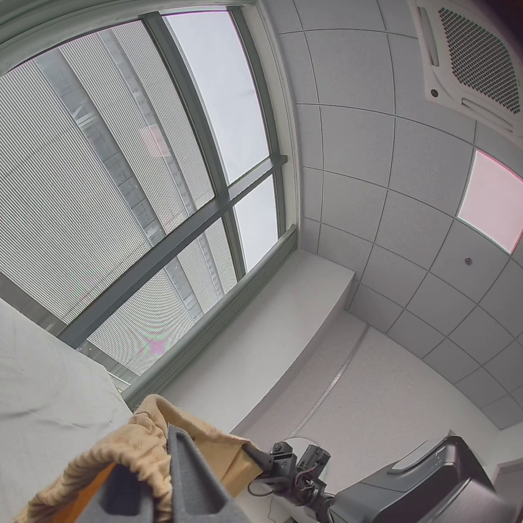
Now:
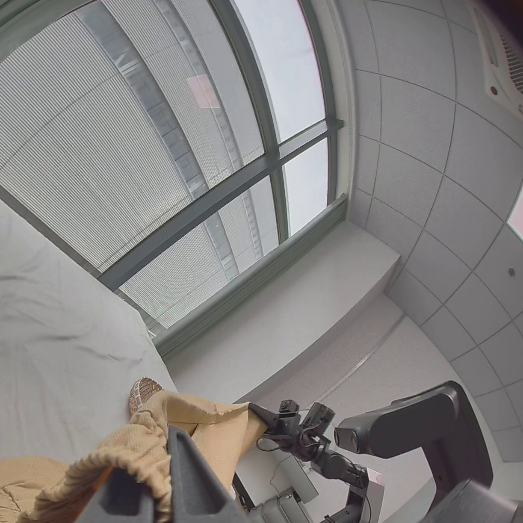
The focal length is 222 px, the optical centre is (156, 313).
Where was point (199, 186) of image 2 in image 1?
[156, 231]
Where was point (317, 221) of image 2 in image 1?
[271, 255]
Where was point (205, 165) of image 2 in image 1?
[160, 211]
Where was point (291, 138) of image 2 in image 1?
[238, 179]
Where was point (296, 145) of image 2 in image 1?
[244, 185]
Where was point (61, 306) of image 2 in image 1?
[17, 376]
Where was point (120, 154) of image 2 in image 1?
[73, 208]
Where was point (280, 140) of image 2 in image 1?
[229, 182]
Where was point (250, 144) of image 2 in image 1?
[201, 189]
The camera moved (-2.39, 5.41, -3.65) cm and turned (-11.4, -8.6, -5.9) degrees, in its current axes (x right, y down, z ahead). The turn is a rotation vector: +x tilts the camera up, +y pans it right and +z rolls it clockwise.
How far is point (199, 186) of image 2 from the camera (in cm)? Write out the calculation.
Match in image 1: (156, 231)
Lens distortion: too large to triangulate
Estimated depth ≈ 143.1 cm
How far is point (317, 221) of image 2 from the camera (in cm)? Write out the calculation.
Match in image 1: (271, 255)
Lens distortion: too large to triangulate
Estimated depth ≈ 187.6 cm
